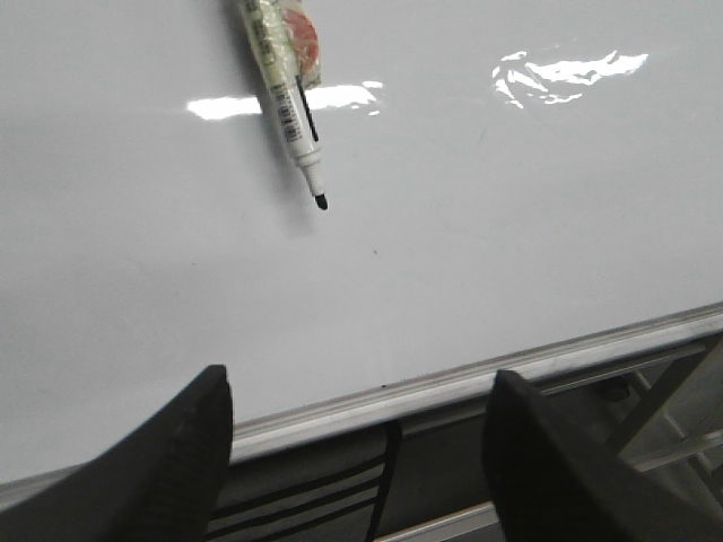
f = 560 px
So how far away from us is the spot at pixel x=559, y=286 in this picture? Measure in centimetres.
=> It's about 32.8 centimetres away.
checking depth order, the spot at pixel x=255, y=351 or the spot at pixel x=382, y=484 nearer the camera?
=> The spot at pixel x=255, y=351 sits closer.
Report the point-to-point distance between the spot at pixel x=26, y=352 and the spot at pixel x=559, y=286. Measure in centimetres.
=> Roughly 27.5 centimetres.
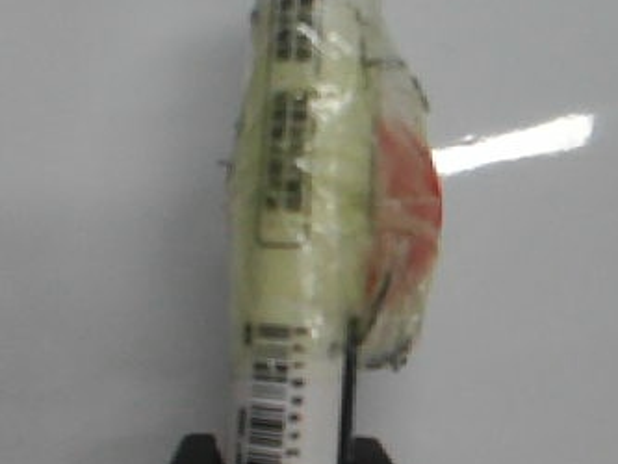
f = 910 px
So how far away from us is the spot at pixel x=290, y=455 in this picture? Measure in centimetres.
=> It's about 9.8 centimetres away.
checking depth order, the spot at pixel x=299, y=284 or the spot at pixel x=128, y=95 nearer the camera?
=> The spot at pixel x=299, y=284 sits closer.
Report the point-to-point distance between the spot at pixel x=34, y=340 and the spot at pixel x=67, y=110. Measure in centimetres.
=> Roughly 4.0 centimetres.
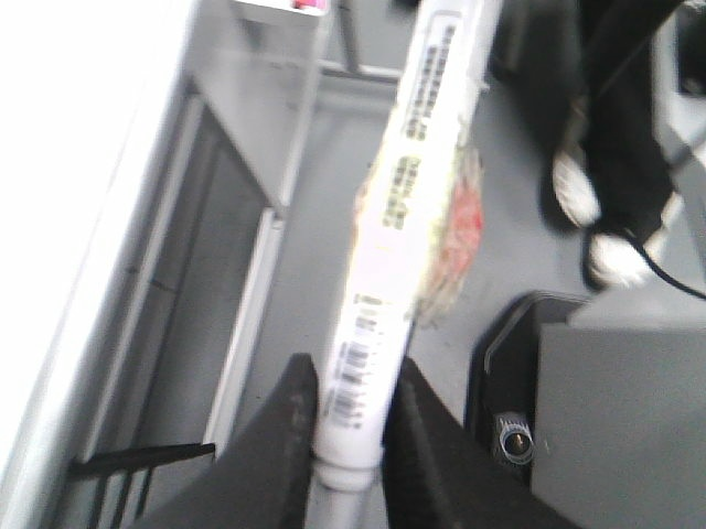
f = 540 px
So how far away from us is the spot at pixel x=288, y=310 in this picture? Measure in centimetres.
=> It's about 110.8 centimetres away.
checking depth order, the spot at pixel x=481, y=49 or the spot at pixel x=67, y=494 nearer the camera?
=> The spot at pixel x=481, y=49 sits closer.
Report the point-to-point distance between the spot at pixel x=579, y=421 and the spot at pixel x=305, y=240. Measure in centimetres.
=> Roughly 63.2 centimetres.
